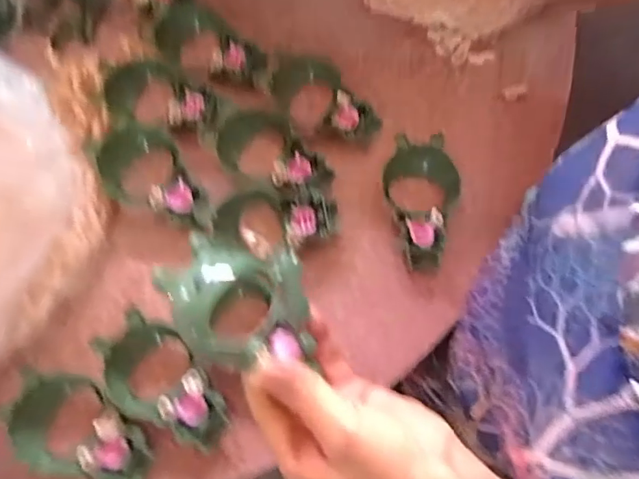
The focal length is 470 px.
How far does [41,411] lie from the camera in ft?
1.004

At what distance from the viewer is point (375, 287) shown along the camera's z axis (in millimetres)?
353

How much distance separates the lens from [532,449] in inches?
9.37

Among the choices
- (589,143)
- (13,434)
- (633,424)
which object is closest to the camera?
(633,424)

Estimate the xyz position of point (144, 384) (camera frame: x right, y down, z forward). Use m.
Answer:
(-0.118, 0.098, 0.316)

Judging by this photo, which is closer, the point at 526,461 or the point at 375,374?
the point at 526,461

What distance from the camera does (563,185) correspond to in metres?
0.255

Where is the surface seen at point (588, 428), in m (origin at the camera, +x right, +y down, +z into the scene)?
(0.117, 0.082, 0.204)

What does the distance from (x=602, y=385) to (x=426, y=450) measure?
3.42 inches

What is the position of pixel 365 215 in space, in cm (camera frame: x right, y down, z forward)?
(3.5, -1.8, 36.4)

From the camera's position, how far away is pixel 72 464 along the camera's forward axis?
0.305 m

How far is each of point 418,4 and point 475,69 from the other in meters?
0.075

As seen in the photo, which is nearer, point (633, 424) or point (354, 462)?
point (633, 424)

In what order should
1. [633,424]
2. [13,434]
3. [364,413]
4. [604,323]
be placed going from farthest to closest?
[13,434] > [364,413] > [604,323] > [633,424]

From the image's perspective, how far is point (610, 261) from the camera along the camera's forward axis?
0.686ft

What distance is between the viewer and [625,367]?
192 millimetres

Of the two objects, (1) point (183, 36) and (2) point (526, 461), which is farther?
(1) point (183, 36)

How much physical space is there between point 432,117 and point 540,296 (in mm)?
212

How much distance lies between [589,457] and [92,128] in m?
0.383

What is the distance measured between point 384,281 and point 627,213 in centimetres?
17.8

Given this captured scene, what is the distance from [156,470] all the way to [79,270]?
14.6cm

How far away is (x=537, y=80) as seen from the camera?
0.407 meters

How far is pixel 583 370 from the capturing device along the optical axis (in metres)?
0.212
